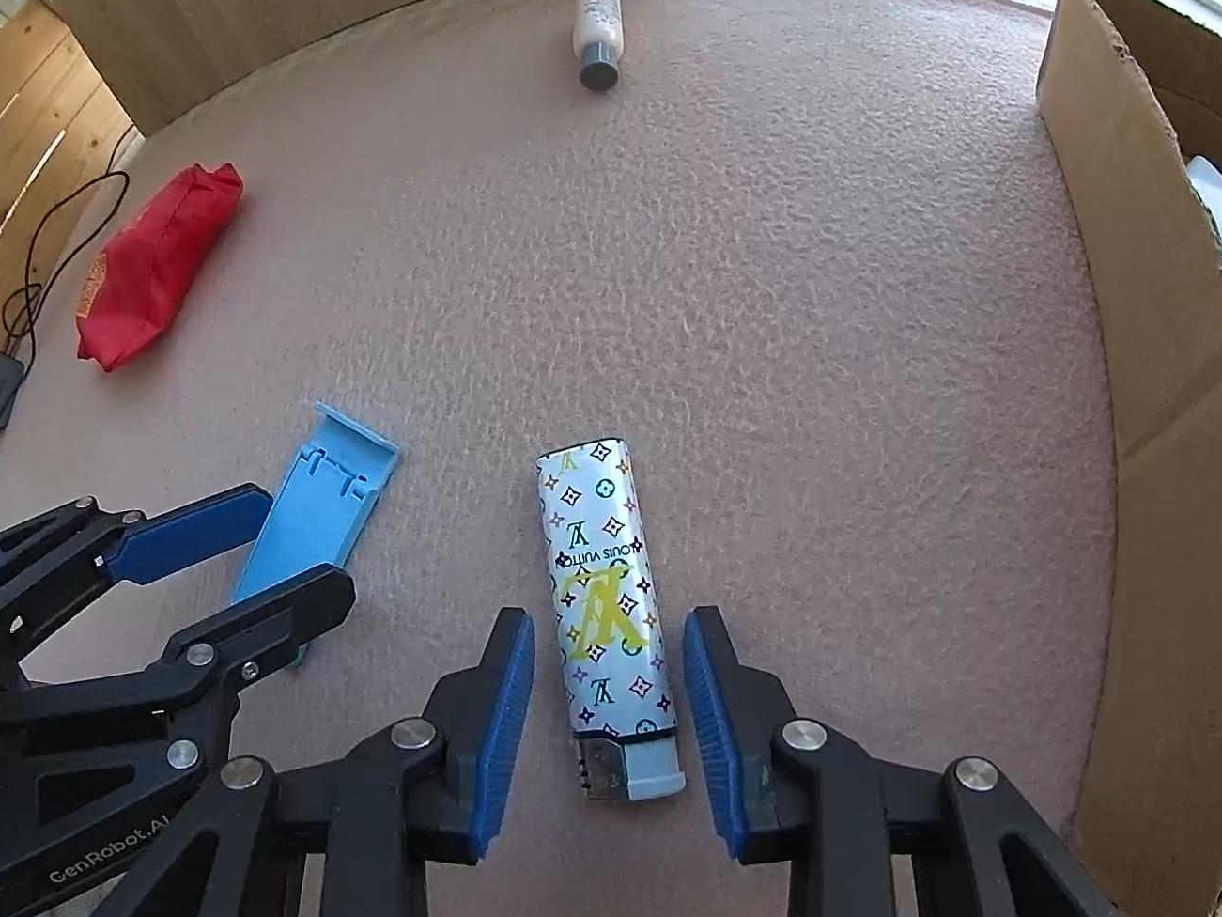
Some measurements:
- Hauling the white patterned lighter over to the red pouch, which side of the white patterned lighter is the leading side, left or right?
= left
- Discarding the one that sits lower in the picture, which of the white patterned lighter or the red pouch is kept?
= the red pouch
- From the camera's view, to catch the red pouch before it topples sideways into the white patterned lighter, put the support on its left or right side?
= right
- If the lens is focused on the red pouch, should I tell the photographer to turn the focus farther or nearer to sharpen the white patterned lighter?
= nearer
